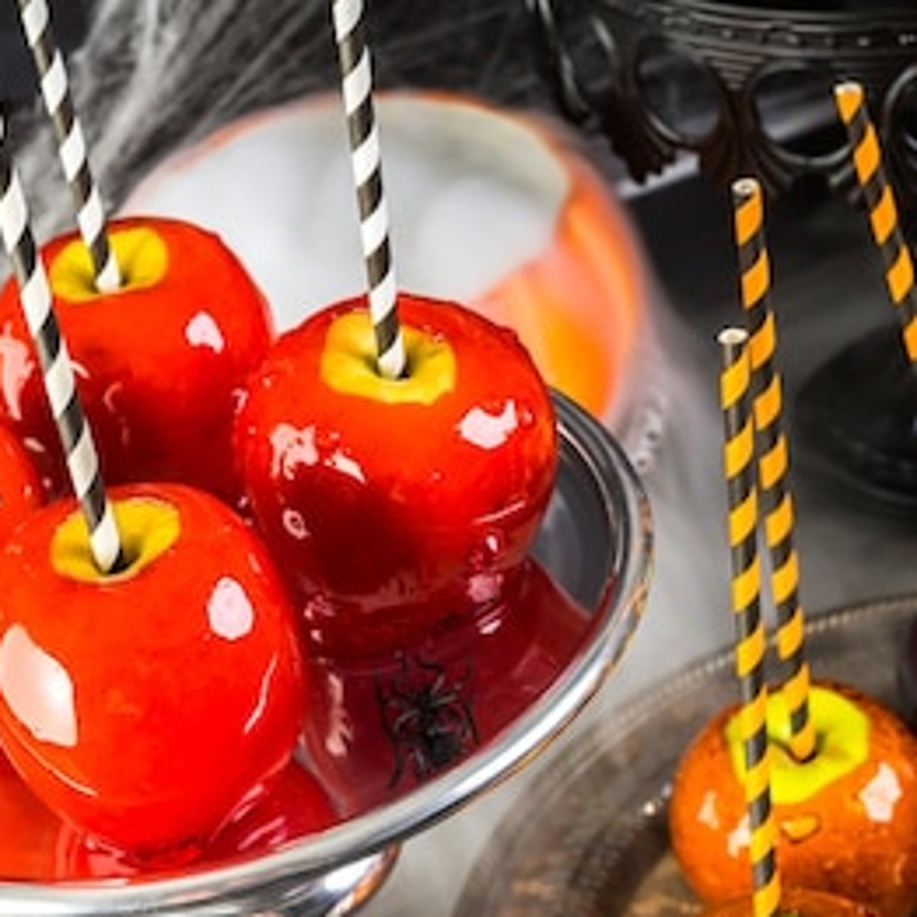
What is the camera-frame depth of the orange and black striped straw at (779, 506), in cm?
80.7
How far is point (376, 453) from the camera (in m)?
0.773
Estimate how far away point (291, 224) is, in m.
1.134
